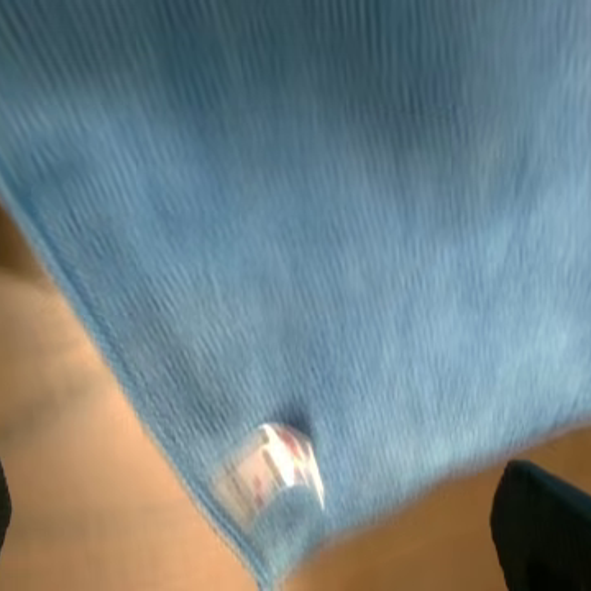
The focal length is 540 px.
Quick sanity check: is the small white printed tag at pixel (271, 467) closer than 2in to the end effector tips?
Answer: No
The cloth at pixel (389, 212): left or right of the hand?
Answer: Right
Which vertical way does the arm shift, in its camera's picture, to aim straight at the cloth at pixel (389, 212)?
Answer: Up
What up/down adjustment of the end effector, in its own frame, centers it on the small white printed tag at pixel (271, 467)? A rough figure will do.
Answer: Down 2in
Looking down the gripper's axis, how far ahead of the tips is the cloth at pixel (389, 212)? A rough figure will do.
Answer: 2in
